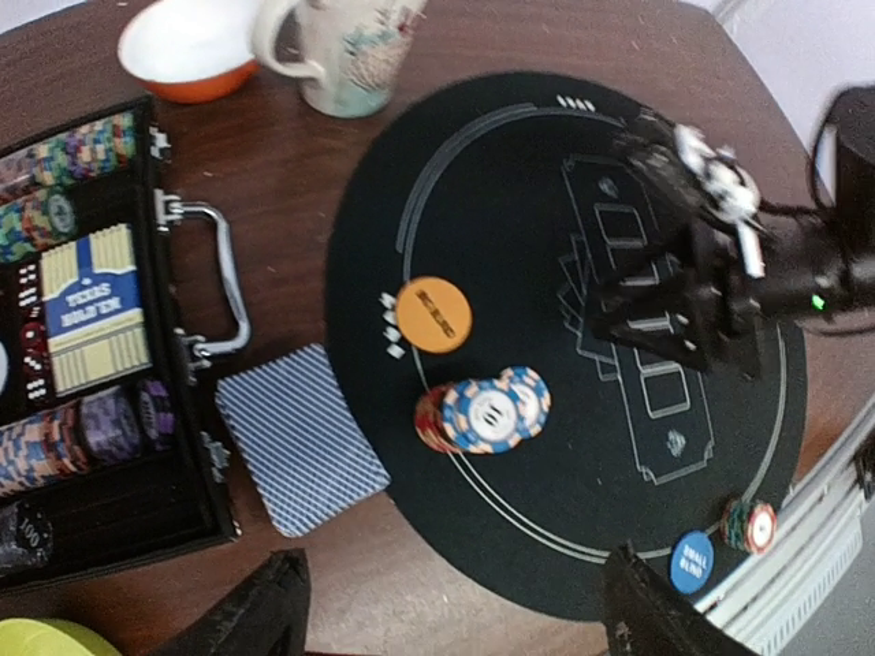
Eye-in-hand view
**Ranking the objects by how close they appear to the image's bottom edge, closest first, does the orange disc marked BIG BLIND rank above the mug?**
yes

**Scanning the image from left to right, would you reach the mug after or before the gripper?**
before

